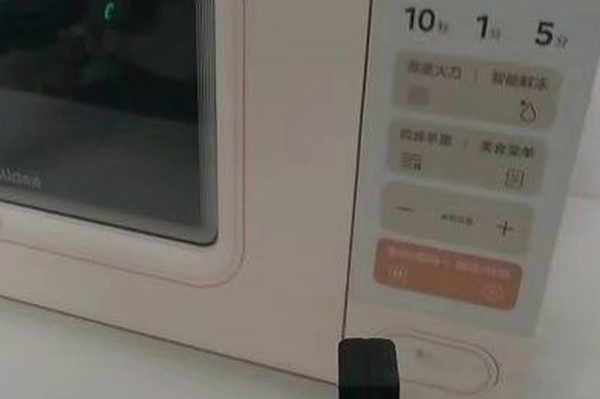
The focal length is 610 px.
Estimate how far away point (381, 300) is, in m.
0.262
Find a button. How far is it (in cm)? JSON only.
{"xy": [430, 213], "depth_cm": 24.0}
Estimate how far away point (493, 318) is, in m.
0.250
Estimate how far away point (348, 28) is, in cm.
22.3
